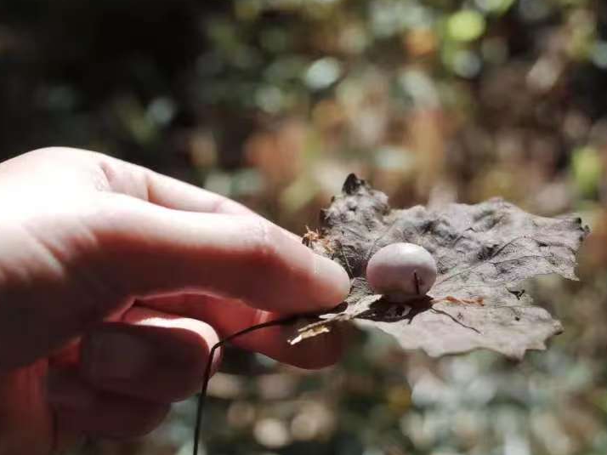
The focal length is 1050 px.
is the spot at (209, 311) more distant from the lens than the small mushroom at pixel (401, 272)
(yes/no)
Answer: yes
Does the dried leaf at pixel (462, 270) lie beyond 70 cm of the camera? (yes/no)
Answer: no
I need to know which of the spot at (482, 230) and the spot at (33, 392) is farther from the camera.
Answer: spot at (33, 392)
So is the spot at (87, 270) further from the camera than 10 cm, would you say? (yes/no)
Answer: yes
how far apart the dried leaf at pixel (462, 270) and the small mushroom at pixel (401, 272)
[centimeters]
Answer: 2.4
How far is the spot at (87, 270) away from the spot at (482, 230)? [centimeters]
Answer: 9.9
Tell me the distance between the spot at (209, 311) and the spot at (33, 392). [centimeters]
Answer: 6.0
